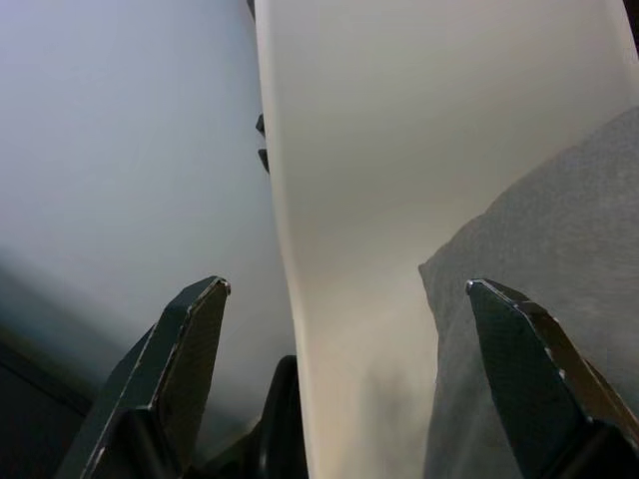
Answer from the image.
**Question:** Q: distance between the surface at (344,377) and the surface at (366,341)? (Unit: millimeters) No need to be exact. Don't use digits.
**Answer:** thirty-nine millimetres

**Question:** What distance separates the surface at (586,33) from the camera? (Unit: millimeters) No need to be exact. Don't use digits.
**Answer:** two hundred ninety-eight millimetres

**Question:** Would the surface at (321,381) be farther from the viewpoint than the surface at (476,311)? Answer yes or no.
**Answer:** yes

